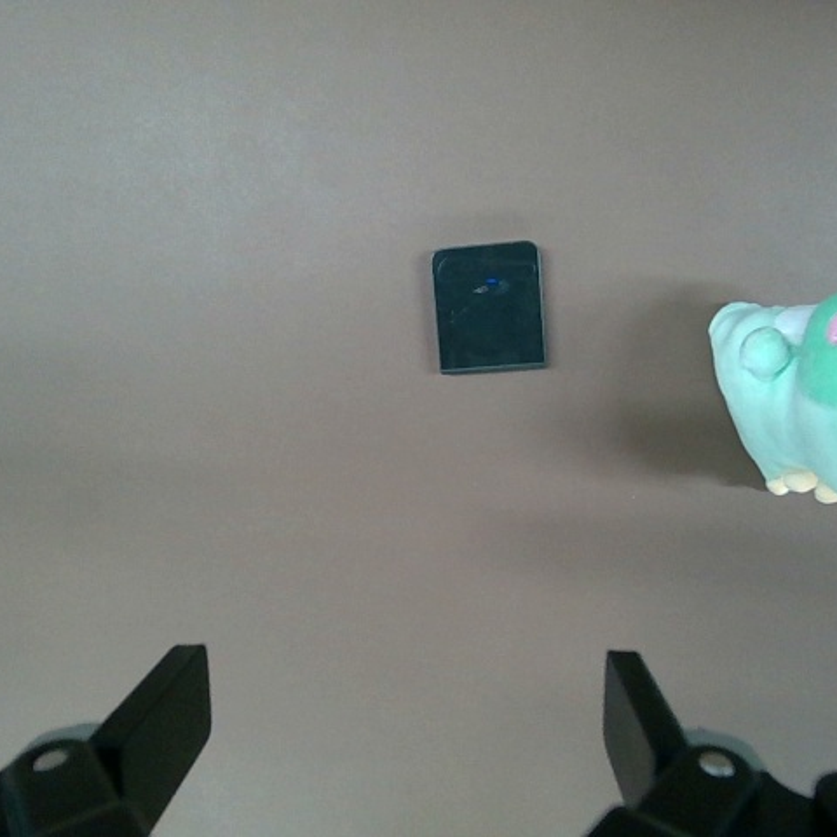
The planar move that aligns the end effector with the black phone is 0.03 m right and 0.12 m up.
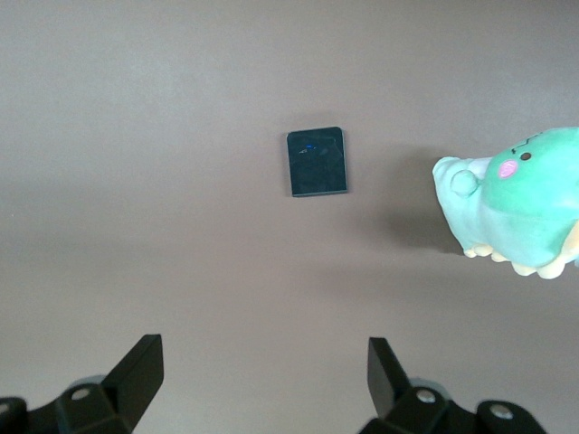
The planar move that aligns the end effector with the black phone is 0.04 m right and 0.11 m up.
